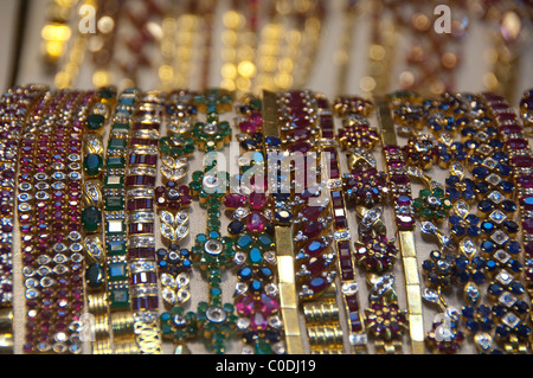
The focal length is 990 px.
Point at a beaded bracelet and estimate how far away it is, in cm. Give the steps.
Location: (64, 238)
Opposite edges: (50, 350), (57, 94)
Apparent size = sqrt((57 - 50)^2 + (350 - 94)^2) = 256 px
Actual size ≈ 7.5 cm
Depth = focal length * actual size / apparent size = 990 * 7.5 / 256 = 29.0 cm
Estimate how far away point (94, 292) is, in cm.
28.5
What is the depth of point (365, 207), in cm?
29.9
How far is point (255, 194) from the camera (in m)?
0.300
